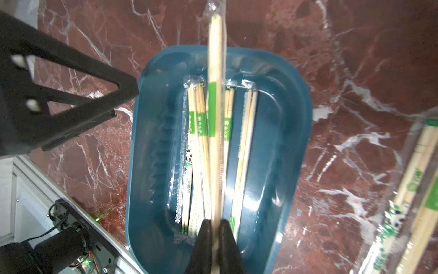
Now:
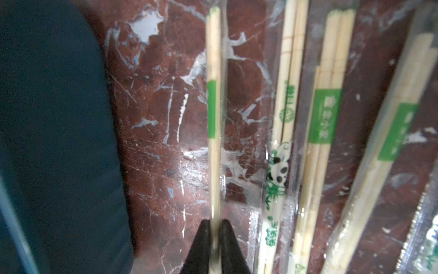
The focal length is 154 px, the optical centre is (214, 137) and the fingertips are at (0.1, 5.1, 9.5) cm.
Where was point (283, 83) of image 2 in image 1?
[414, 169]
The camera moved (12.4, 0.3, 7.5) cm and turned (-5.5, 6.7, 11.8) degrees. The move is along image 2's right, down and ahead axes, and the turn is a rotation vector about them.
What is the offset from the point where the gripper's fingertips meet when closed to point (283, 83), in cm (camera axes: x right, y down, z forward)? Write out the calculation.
Match in image 1: (414, 169)
Lens distortion: small
With the camera's turn undone = (414, 169) rotated by (5.5, -6.7, -11.8) degrees = (372, 117)
Shift in x = 372 - 283 = 89 px
Pixels from centre = 372 - 214 = 158 px
Depth = (focal length × move right - pixels from centre × move ahead) / shift = (154 × 12.4 - 158 × 7.5) / 89 = (1909.6 - 1185) / 89 = 724.6 / 89 = 8.1 cm
Right of the camera ≈ 3.7 cm
Down from the camera ≈ -2.7 cm
Offset = (right, down, depth) - fingertips = (3.7, -2.7, 8.1) - (0.1, 5.1, 9.5) = (3.6, -7.8, -1.4) cm
Between the fingers? no
